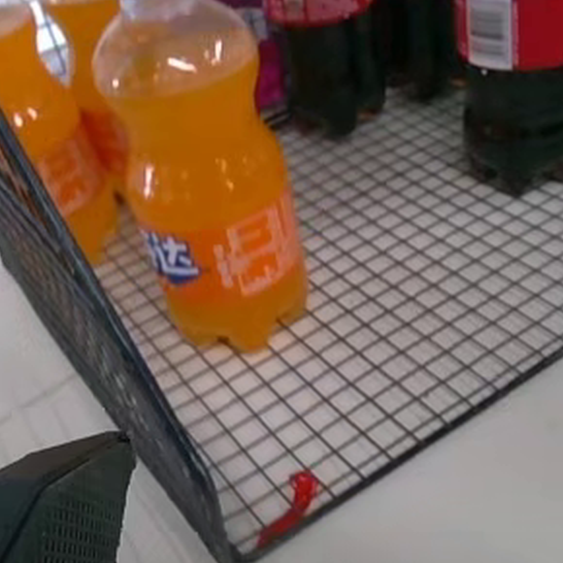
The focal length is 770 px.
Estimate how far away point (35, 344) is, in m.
0.350
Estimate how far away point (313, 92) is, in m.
0.418
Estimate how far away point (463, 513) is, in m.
0.247
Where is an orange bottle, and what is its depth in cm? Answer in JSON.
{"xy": [208, 193], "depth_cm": 28.0}
